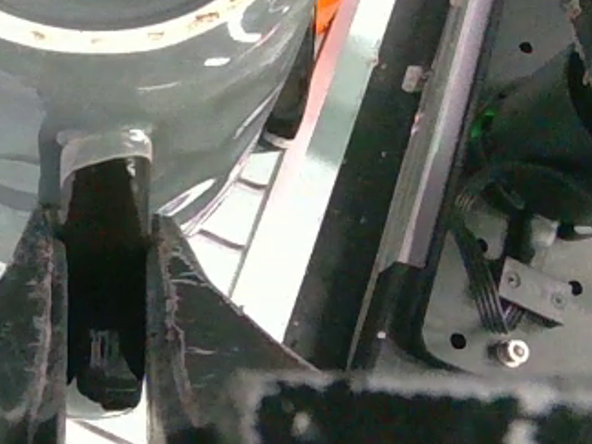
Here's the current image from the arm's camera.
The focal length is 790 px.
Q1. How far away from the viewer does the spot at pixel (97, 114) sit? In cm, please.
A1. ~11.0 cm

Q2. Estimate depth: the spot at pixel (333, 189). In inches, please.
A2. ~13.6 in

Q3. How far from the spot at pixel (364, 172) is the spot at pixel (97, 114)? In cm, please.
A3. ~25.1 cm

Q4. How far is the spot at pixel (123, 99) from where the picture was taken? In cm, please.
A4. ~10.9 cm

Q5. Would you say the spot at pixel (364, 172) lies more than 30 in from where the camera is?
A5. no

